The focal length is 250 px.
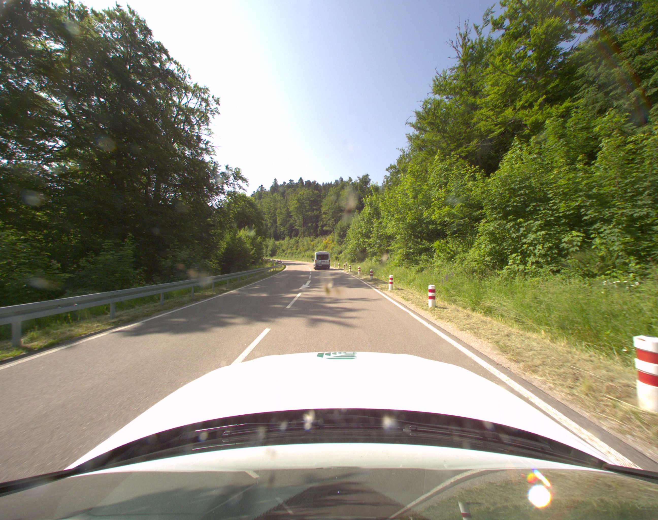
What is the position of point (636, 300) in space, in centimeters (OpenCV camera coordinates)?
(536, 74, 436)

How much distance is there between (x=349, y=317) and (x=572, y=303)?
4.84 metres

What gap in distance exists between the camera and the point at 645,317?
3967mm

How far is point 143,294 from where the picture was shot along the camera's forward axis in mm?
7715

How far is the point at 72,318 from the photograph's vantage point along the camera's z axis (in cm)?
712

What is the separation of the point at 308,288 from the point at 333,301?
13.8ft

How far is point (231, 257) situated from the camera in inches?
1376

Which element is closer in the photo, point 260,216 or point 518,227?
point 518,227

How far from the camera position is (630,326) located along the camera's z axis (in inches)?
159

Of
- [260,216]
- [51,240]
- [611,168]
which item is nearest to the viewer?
[611,168]

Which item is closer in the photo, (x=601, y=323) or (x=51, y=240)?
(x=601, y=323)

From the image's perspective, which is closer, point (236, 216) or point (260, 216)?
point (236, 216)

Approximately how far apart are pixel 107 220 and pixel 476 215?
2672 cm

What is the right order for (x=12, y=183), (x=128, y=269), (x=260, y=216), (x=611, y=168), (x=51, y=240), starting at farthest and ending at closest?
(x=260, y=216), (x=51, y=240), (x=12, y=183), (x=128, y=269), (x=611, y=168)

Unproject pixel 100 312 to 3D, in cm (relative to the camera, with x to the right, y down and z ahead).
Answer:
(-767, 175, 812)

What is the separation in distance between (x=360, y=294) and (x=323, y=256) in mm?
21134

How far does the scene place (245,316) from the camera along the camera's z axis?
684 cm

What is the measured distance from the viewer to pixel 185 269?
15191 mm

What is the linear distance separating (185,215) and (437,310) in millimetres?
26309

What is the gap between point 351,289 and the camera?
12.3 m

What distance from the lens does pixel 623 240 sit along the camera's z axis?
271 inches

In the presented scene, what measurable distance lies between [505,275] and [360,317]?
236 inches

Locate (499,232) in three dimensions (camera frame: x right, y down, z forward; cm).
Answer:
(641, -100, 950)
